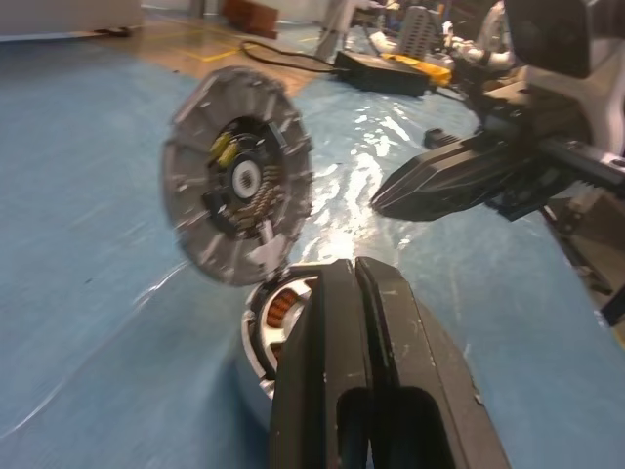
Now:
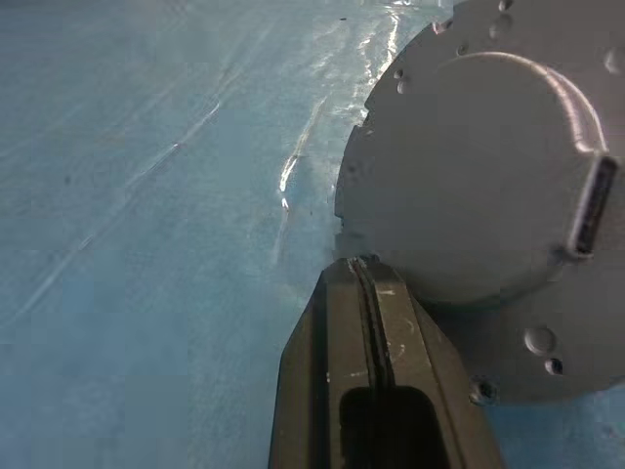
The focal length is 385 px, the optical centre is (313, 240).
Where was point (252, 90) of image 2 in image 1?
hidden
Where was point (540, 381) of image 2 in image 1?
out of view
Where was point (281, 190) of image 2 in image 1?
hidden
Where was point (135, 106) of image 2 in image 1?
[153, 214]
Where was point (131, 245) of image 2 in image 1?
[137, 363]
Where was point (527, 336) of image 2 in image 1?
out of view
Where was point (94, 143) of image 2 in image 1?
[112, 246]
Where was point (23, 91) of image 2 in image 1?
[52, 175]
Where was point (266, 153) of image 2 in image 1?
hidden
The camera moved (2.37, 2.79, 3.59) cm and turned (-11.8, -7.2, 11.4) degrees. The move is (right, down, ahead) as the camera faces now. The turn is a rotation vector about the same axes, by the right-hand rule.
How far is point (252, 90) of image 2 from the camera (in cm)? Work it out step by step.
In image 1: hidden, so can't triangulate
Depth ≈ 23.7 cm
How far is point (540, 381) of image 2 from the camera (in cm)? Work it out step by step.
In image 1: out of view, so can't triangulate
Depth ≈ 7.2 cm
